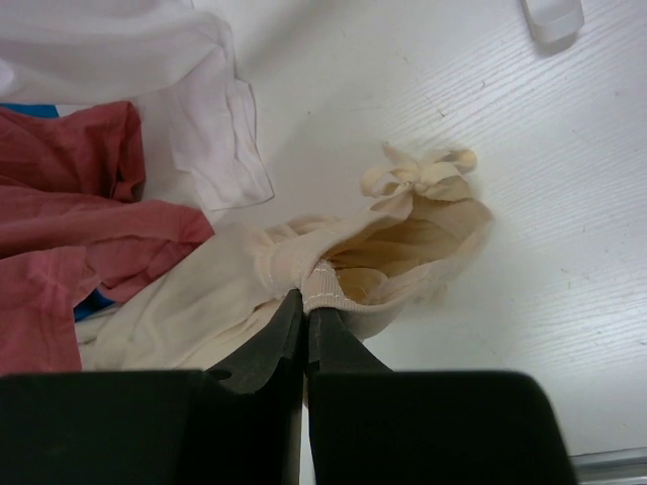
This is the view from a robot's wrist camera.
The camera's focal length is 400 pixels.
How far does the camera sit from point (629, 136), in inches?
11.0 inches.

If I'm looking through this camera, how far away is point (612, 392), in inches?
12.3 inches.

Which object has the greater depth, point (248, 364) or point (543, 104)?
Point (543, 104).

Determine whether point (593, 388) or point (342, 344) is closer to the camera.
Point (342, 344).

Point (408, 156) — depth, in inches?
13.6 inches.

